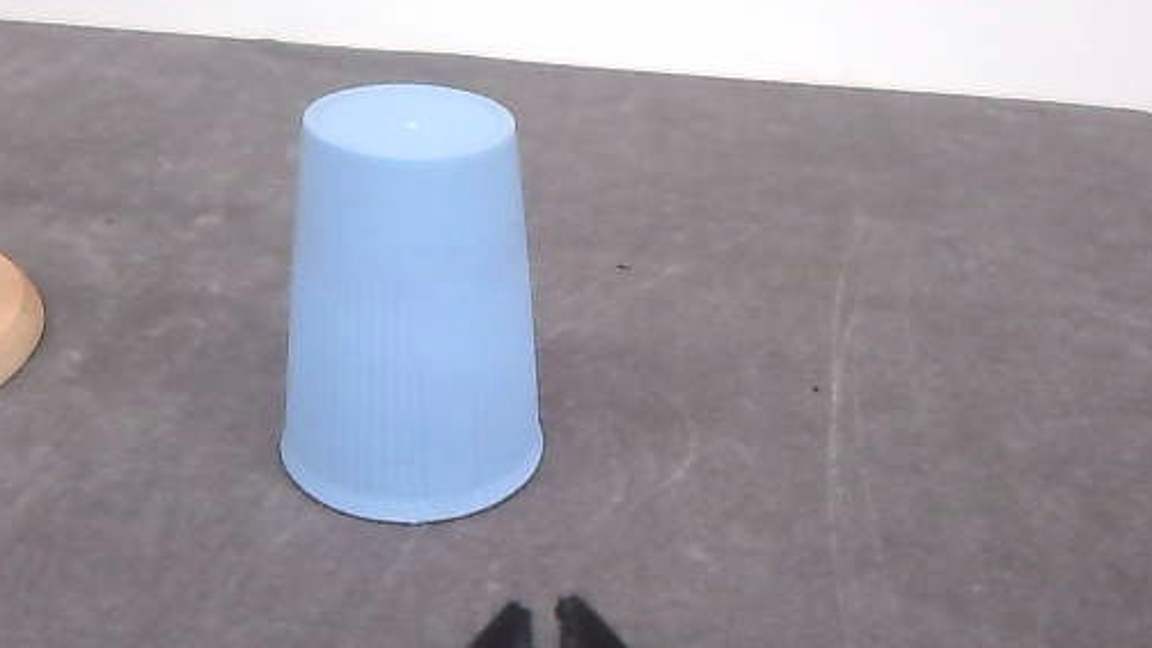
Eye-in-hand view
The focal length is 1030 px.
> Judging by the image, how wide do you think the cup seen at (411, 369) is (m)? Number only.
0.068
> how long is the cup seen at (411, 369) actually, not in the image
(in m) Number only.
0.125
